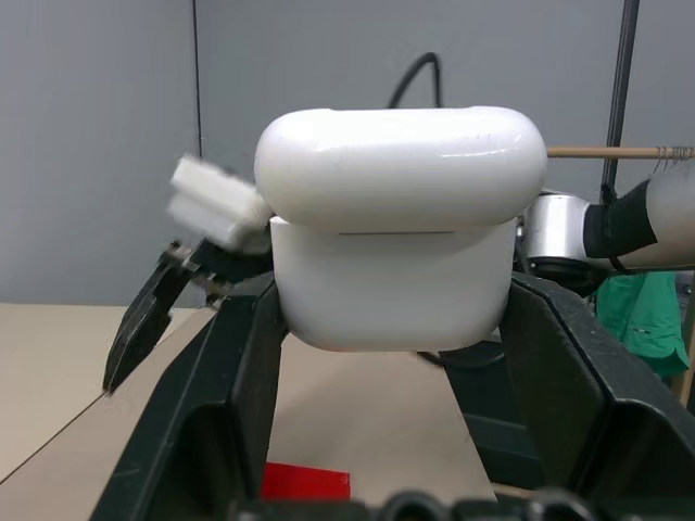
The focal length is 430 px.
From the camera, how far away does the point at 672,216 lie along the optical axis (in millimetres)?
274

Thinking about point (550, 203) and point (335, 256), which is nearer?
point (335, 256)

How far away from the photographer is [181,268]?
0.728ft

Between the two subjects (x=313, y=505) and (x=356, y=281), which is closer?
(x=313, y=505)

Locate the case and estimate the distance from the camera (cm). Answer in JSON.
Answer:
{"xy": [396, 232], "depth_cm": 8.1}

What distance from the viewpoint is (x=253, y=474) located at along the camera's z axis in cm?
7.0

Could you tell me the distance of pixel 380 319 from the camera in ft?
0.292

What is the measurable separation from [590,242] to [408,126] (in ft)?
1.007

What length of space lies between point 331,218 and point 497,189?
0.029 m

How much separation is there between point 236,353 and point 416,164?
0.042m

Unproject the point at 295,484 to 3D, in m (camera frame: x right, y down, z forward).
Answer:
(-0.041, 0.169, 0.320)

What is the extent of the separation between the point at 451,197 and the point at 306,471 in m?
0.306

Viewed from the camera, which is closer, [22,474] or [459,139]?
[459,139]

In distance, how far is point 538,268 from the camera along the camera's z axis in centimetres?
33.7

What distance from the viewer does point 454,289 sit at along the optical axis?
3.42 inches

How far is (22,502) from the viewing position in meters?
0.324

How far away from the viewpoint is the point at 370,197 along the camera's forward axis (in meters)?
0.073

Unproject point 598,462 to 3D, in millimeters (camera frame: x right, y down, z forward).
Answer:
(38, 31, 64)
